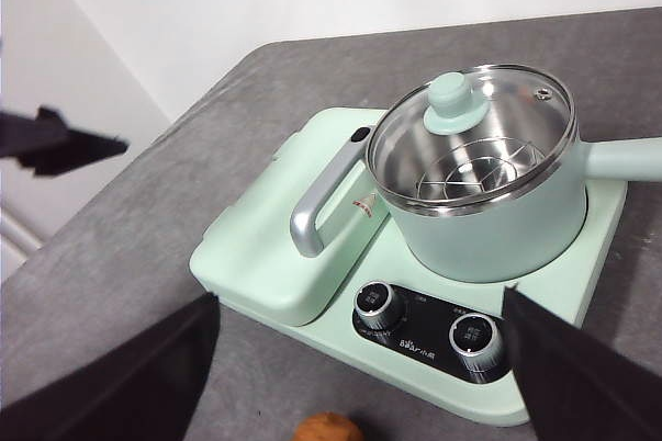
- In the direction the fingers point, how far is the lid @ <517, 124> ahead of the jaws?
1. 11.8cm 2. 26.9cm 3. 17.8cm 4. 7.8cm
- 2. 26.9cm
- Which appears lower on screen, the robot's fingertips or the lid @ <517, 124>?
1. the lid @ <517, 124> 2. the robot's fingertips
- 2. the robot's fingertips
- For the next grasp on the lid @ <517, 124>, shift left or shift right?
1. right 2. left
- 1. right
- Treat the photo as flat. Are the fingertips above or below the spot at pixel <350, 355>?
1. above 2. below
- 1. above
